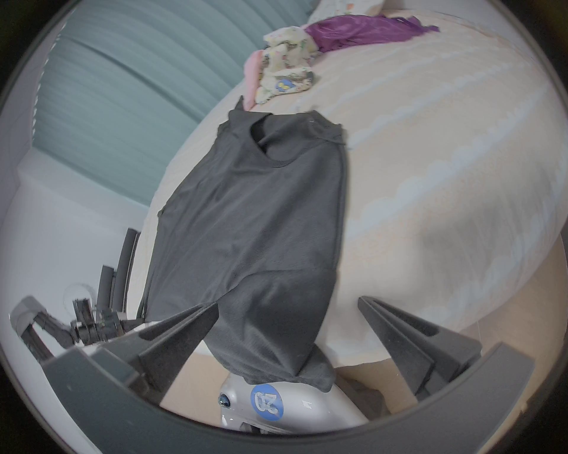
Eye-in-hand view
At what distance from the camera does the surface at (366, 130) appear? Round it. The camera is 12 centimetres from the surface at (366, 130).
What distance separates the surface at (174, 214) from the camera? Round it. Maybe 37 centimetres.
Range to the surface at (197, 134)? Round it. Its depth is about 76 centimetres.
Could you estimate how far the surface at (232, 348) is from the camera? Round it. Close to 11 centimetres.
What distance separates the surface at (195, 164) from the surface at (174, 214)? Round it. They're about 19 centimetres apart.
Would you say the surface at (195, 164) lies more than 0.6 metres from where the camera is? No
